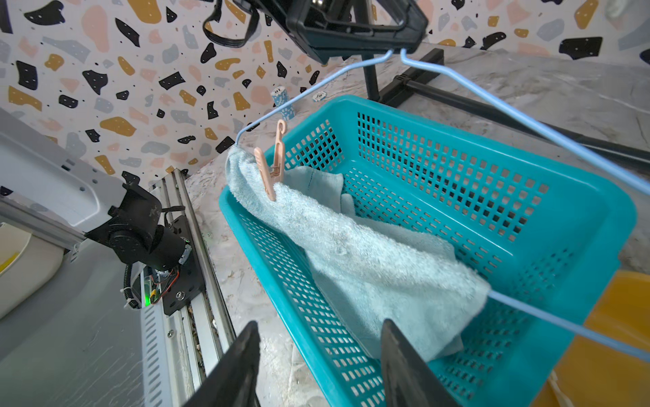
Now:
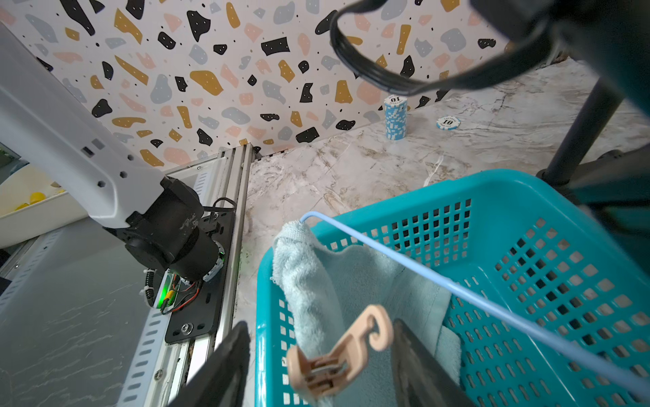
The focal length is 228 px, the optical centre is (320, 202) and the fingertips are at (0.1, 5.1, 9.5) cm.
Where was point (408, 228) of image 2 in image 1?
[301, 149]
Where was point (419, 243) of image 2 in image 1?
[313, 157]
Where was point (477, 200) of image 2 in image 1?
[331, 119]
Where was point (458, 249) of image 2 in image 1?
[337, 154]
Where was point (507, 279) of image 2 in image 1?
[372, 160]
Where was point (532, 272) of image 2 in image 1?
[380, 149]
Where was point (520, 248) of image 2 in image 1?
[365, 136]
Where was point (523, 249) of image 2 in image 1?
[368, 137]
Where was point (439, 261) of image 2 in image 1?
[331, 166]
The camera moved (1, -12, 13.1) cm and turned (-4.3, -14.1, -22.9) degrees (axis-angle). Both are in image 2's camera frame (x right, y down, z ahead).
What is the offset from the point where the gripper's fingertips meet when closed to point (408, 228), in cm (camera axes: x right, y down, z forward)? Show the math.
Same point in image 1: (301, 149)
Lens distortion: small, but non-square pixels can throw off triangulation
Estimated depth ≈ 23.2 cm
Right of the camera ≈ 9.0 cm
Down from the camera ≈ 2.5 cm
Offset = (right, down, depth) - fingertips = (9.0, 2.5, 23.2) - (0.1, 5.1, 9.5) = (8.9, -2.6, 13.7) cm
Between the fingers? no
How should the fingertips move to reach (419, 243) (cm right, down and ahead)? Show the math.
Same point in image 1: (313, 157)
Lens distortion: small, but non-square pixels can throw off triangulation
Estimated depth ≈ 24.3 cm
Right of the camera ≈ 10.6 cm
Down from the camera ≈ 4.1 cm
Offset = (right, down, depth) - fingertips = (10.6, 4.1, 24.3) - (0.1, 5.1, 9.5) = (10.5, -1.0, 14.8) cm
Between the fingers? no
